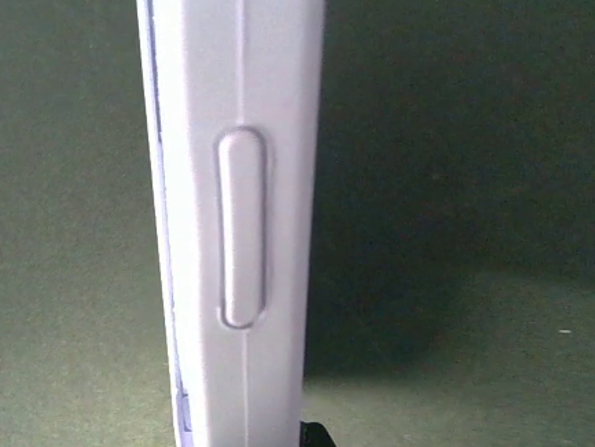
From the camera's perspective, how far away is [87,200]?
0.164m

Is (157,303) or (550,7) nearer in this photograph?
(550,7)

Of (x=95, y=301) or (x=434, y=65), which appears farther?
(x=95, y=301)

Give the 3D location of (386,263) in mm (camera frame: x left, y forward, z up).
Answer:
(-21, 131, -10)

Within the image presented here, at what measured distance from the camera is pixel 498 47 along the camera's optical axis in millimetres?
118

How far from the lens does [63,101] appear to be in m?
0.164

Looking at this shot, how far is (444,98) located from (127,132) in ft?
0.289

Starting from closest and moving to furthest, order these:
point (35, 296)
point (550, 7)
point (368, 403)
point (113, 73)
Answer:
point (550, 7), point (368, 403), point (113, 73), point (35, 296)

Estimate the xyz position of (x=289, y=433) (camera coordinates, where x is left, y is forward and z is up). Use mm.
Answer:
(1, 62, -25)

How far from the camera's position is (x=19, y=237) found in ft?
0.583

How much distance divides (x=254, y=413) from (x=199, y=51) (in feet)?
0.125

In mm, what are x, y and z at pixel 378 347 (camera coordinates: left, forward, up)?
(-20, 134, -31)

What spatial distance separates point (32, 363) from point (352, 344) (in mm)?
120

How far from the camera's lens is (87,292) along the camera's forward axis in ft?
0.553

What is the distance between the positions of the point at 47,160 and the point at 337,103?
9.8 centimetres

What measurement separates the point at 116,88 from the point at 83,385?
0.322 feet

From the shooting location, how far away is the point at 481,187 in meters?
0.121

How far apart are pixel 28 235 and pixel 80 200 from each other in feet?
0.092

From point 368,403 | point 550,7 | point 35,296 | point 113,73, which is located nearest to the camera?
point 550,7

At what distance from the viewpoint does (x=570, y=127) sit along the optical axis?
4.49 inches

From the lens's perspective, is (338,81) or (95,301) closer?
(338,81)

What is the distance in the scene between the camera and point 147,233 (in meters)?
0.157

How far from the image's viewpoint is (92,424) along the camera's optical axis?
0.571 feet
